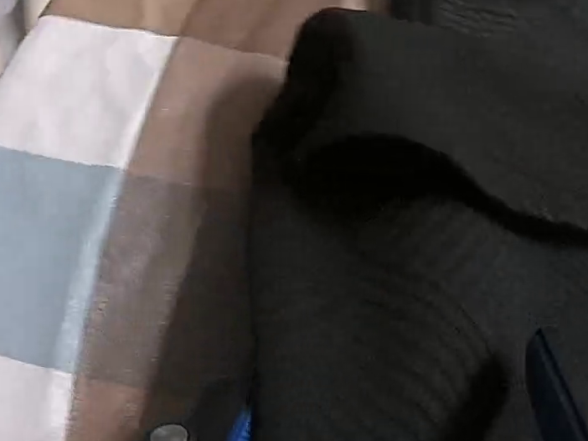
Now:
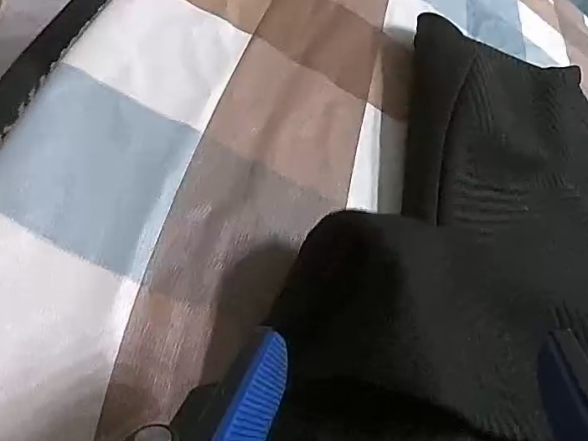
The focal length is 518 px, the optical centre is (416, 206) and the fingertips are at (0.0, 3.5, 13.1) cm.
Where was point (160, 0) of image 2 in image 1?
[66, 35]
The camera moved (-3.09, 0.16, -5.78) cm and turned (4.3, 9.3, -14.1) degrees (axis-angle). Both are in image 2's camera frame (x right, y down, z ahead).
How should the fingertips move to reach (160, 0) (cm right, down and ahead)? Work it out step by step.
Same point in image 1: (66, 35)
Lens distortion: too large to triangulate
Estimated depth ≈ 21.1 cm
Right of the camera ≈ -12.2 cm
Down from the camera ≈ -9.8 cm
From the fingertips = (right, down, depth) - fingertips = (-12.2, -9.8, 21.1) - (0.0, 3.5, 13.1) = (-12.2, -13.3, 8.0) cm
Would closing now pinch that exact spot? no
